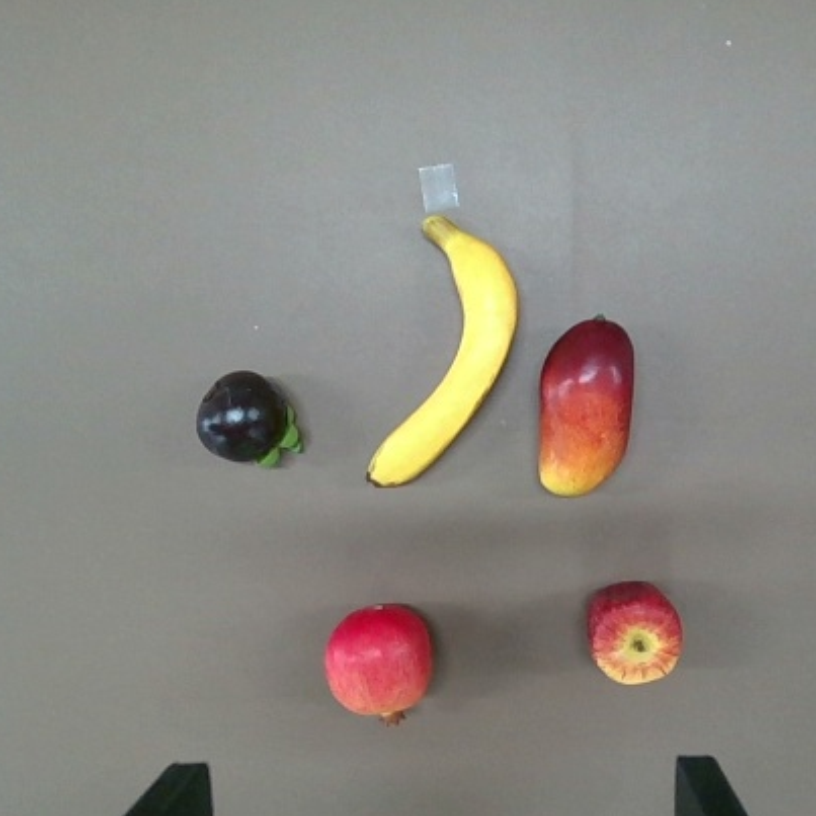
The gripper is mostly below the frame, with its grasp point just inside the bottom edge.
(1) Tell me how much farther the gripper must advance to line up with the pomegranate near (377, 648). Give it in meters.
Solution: 0.369 m
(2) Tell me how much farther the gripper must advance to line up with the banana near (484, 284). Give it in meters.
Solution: 0.375 m
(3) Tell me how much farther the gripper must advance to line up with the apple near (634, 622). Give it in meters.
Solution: 0.364 m
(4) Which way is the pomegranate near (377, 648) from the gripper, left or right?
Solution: Left
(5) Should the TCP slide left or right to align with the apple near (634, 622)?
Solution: Right
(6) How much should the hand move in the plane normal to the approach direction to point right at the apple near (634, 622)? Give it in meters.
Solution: Right: 0.102 m, down: 0.066 m
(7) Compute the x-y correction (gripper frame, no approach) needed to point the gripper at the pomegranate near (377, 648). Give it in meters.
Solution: Left: 0.073 m, down: 0.086 m
